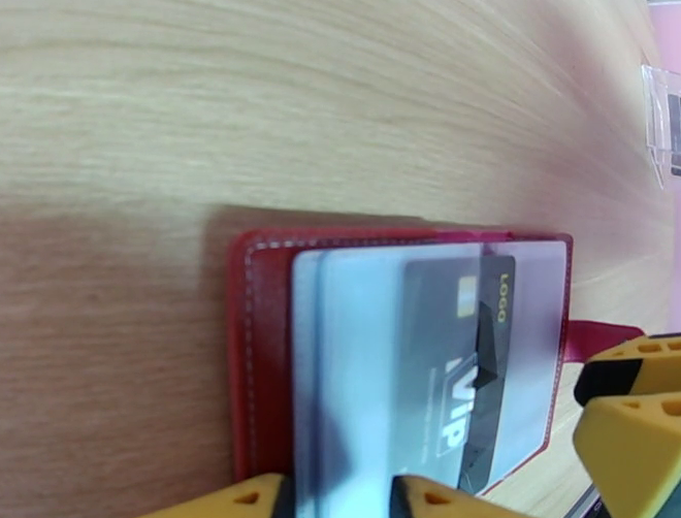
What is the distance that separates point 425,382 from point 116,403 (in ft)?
0.248

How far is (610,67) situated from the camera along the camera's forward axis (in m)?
0.240

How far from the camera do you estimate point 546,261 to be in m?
0.150

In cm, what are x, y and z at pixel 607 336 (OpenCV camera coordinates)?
(12.0, 3.4, 16.5)

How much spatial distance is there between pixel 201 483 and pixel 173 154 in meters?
0.068

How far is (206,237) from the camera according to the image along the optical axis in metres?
0.080

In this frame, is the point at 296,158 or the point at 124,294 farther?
the point at 296,158

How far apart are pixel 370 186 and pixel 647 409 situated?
9.4 centimetres

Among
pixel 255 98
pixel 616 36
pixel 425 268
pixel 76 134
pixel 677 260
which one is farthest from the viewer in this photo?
pixel 677 260

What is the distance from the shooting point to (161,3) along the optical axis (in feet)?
0.223

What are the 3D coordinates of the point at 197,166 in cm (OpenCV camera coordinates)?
(-2.7, -1.7, 7.7)

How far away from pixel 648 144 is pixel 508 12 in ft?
0.953

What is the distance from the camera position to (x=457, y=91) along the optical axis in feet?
0.407

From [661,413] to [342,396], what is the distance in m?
0.083

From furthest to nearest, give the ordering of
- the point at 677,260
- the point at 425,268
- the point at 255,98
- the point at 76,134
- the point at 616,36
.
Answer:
1. the point at 677,260
2. the point at 616,36
3. the point at 425,268
4. the point at 255,98
5. the point at 76,134

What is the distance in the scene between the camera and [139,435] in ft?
0.236

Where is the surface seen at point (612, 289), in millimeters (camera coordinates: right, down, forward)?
(180, 18, 243)

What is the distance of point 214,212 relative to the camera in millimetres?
80

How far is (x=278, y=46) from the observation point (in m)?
0.085

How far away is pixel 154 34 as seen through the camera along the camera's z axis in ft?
0.224

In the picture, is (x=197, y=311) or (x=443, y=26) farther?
(x=443, y=26)

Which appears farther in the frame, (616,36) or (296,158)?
(616,36)

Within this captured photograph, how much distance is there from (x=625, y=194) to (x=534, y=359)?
188mm
